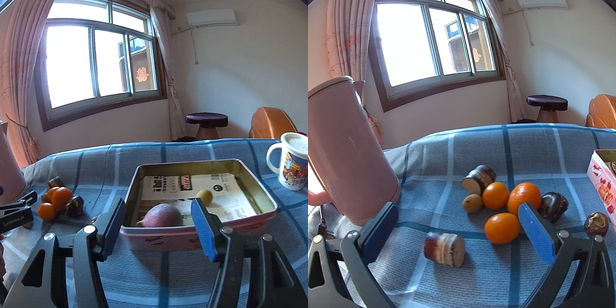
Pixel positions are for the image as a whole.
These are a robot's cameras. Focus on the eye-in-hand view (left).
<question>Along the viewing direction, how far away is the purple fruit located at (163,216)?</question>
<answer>Roughly 15.4cm.</answer>
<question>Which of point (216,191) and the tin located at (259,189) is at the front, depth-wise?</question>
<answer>The tin located at (259,189) is in front.</answer>
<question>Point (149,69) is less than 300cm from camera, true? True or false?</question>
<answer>true</answer>
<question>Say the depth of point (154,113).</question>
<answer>Point (154,113) sits about 202.4cm away.</answer>
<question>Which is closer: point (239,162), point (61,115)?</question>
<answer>Point (239,162) is in front.</answer>
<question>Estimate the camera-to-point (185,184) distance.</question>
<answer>Somewhere near 27.1cm.</answer>
